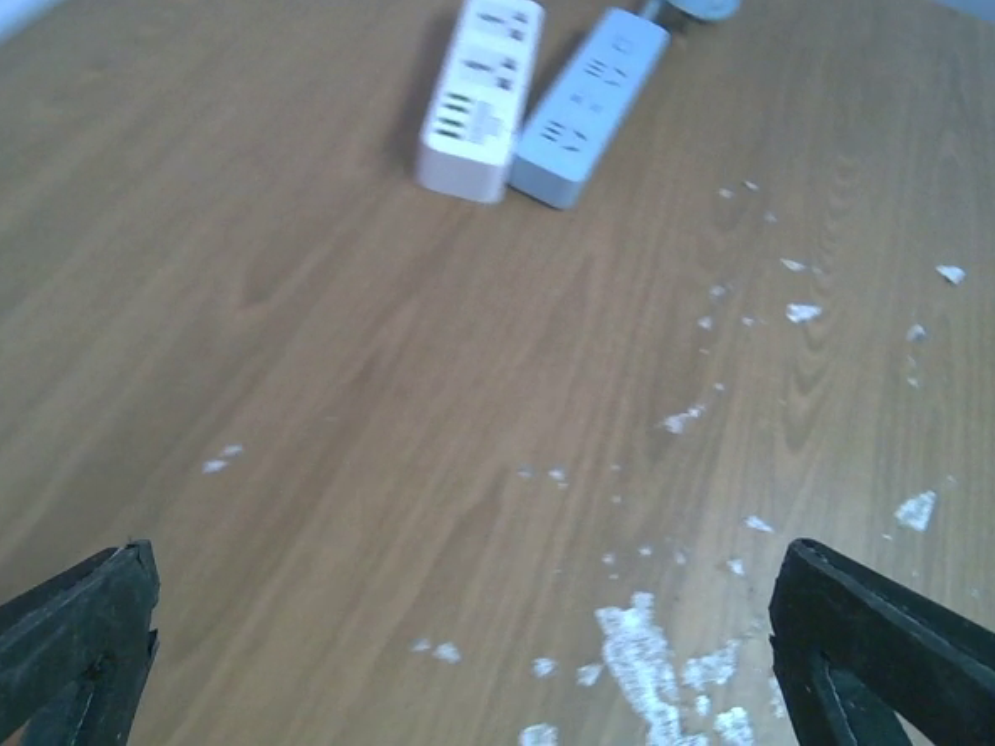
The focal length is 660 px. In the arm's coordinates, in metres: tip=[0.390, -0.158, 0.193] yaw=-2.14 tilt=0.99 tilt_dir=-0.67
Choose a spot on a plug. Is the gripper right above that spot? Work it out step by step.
Plug: at (484, 81)
Going straight down, the gripper lands at: (392, 684)
Gap right in the picture ≈ 0.039 m
Gap up in the picture ≈ 0.316 m
Picture right, in the arm's axes = (cos(yaw), sin(yaw)) = (cos(-2.14), sin(-2.14)) = (-0.539, -0.842)
Picture up, in the arm's axes = (-sin(yaw), cos(yaw)) = (0.842, -0.539)
Move = gap right * picture right + gap up * picture up = 0.039 * (-0.539, -0.842) + 0.316 * (0.842, -0.539) = (0.245, -0.203) m
Target = tip + move = (0.390, -0.158) + (0.245, -0.203) = (0.635, -0.361) m
Length of the move = sqrt(0.245^2 + (-0.203)^2) = 0.318 m
Lined up (within 0.02 m)? 0.318 >= 0.02, so no
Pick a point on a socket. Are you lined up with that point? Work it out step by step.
Socket: at (570, 128)
Going straight down, the gripper lands at: (392, 684)
Gap right in the picture ≈ 0.089 m
Gap up in the picture ≈ 0.286 m
Picture right, in the arm's axes = (cos(yaw), sin(yaw)) = (cos(-2.14), sin(-2.14)) = (-0.539, -0.842)
Picture up, in the arm's axes = (-sin(yaw), cos(yaw)) = (0.842, -0.539)
Move = gap right * picture right + gap up * picture up = 0.089 * (-0.539, -0.842) + 0.286 * (0.842, -0.539) = (0.193, -0.229) m
Target = tip + move = (0.390, -0.158) + (0.193, -0.229) = (0.583, -0.387) m
Length of the move = sqrt(0.193^2 + (-0.229)^2) = 0.299 m
Lined up (within 0.02 m)? 0.299 >= 0.02, so no
